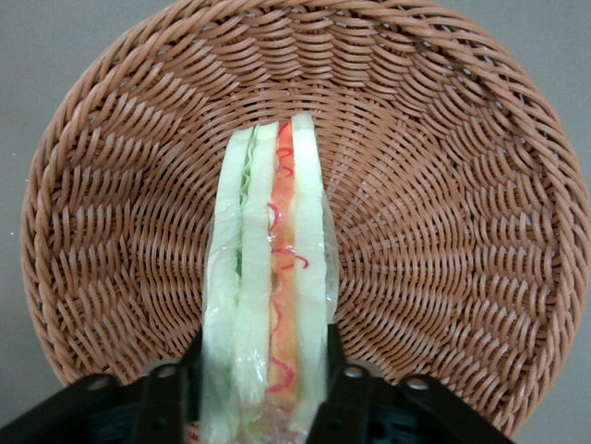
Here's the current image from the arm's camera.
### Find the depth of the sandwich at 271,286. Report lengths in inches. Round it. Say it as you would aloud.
Five inches

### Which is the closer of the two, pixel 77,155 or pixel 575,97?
Pixel 77,155

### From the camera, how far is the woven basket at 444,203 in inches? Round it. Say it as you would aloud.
Nine inches

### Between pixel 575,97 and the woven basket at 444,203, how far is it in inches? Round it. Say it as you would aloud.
Four inches

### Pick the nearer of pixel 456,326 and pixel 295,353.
Pixel 295,353

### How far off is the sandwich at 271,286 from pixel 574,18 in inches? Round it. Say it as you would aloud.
Nine inches

